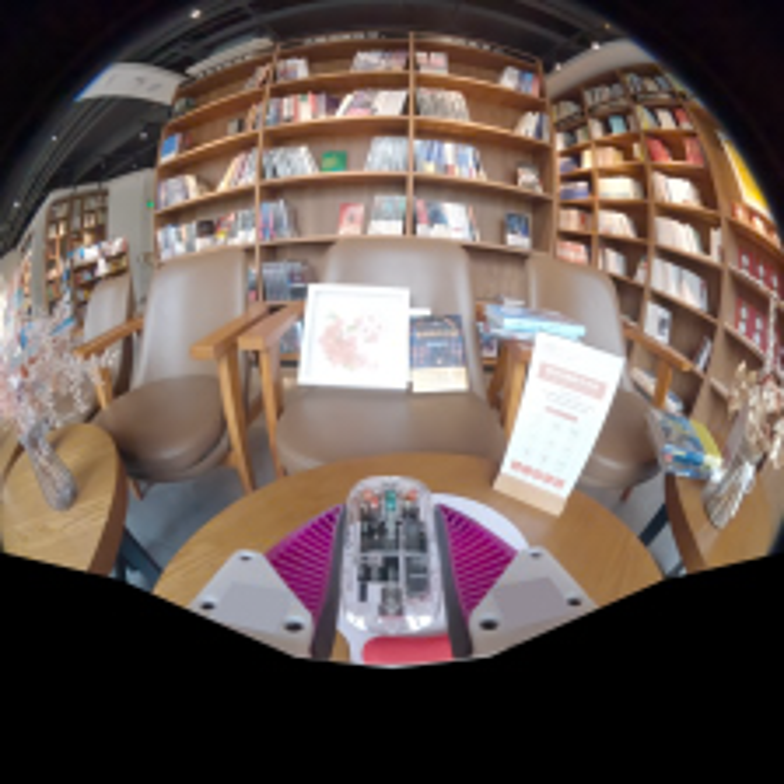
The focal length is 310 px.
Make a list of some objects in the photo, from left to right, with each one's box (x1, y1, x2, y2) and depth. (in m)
- brown leather chair: [77, 248, 266, 490], 0.664 m
- brown leather chair: [238, 238, 504, 476], 0.670 m
- white framed picture: [298, 284, 410, 388], 0.839 m
- green book: [322, 150, 346, 172], 1.464 m
- white plate: [336, 494, 528, 665], 0.338 m
- dark blue book: [410, 315, 469, 392], 0.840 m
- white menu sign: [494, 332, 623, 514], 0.291 m
- dark blue book: [504, 214, 532, 248], 1.620 m
- brown leather chair: [522, 256, 686, 490], 0.574 m

